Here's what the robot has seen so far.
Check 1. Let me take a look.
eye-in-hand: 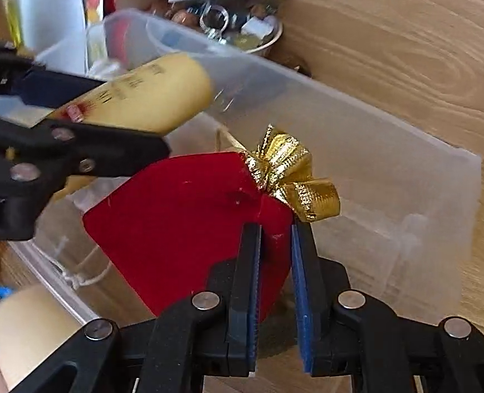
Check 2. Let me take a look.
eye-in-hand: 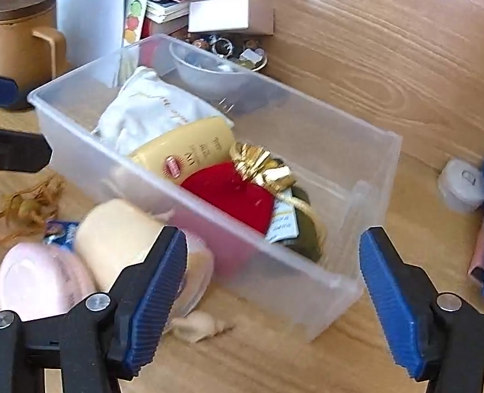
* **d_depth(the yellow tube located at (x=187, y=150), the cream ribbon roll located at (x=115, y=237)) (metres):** 0.08
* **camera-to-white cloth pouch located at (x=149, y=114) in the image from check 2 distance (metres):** 0.27
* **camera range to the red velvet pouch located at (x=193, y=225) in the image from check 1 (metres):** 0.13
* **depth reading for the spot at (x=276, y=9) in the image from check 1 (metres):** 0.26
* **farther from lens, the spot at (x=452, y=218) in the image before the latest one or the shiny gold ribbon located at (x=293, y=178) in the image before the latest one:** spot at (x=452, y=218) in the image before the latest one
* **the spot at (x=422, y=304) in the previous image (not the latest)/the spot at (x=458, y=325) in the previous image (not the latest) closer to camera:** spot at (x=458, y=325) in the previous image (not the latest)
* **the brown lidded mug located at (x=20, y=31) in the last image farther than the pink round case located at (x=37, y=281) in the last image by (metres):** 0.09
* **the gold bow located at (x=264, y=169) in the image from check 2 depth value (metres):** 0.23
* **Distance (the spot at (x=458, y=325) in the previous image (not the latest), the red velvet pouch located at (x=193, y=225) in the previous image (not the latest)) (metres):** 0.09
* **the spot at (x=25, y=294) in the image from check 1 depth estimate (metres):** 0.12
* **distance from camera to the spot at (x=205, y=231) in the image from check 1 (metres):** 0.13
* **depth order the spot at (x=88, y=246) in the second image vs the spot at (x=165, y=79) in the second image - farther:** spot at (x=165, y=79) in the second image
